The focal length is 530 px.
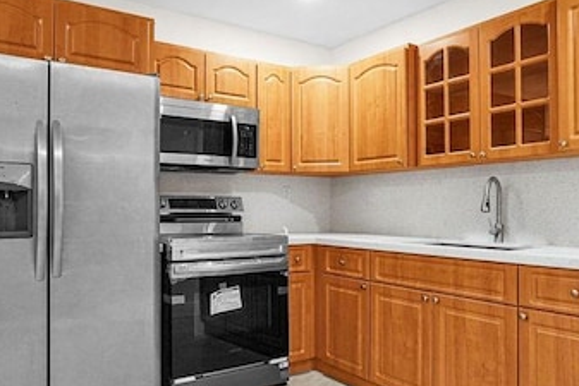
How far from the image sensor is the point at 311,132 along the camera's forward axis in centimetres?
383

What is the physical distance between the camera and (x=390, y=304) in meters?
2.91

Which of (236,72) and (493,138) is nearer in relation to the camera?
(493,138)

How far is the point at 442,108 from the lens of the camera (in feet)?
10.3

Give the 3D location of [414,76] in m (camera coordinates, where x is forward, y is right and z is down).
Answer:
(3.34, 0.79, -0.74)

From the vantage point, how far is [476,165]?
127 inches

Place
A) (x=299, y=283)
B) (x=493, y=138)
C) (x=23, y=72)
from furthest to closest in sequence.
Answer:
1. (x=299, y=283)
2. (x=493, y=138)
3. (x=23, y=72)

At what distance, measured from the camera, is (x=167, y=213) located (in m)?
3.42

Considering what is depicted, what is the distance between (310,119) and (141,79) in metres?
1.46

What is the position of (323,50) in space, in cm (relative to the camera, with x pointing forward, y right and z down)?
(443, 29, -119)

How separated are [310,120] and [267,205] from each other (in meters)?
0.72

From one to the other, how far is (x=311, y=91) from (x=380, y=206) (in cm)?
99

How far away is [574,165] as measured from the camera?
2.75m

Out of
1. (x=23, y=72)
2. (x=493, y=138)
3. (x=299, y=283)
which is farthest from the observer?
(x=299, y=283)

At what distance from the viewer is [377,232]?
3974 millimetres

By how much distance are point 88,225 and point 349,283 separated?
1544mm

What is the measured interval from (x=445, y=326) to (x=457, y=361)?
0.17 metres

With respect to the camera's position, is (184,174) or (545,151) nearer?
(545,151)

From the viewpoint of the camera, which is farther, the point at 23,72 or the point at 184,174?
the point at 184,174

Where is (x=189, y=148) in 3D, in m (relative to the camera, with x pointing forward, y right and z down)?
(3.27, -0.61, -0.28)

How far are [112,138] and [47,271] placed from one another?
687 millimetres

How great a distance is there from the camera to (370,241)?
10.4ft

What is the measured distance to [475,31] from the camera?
2895 mm
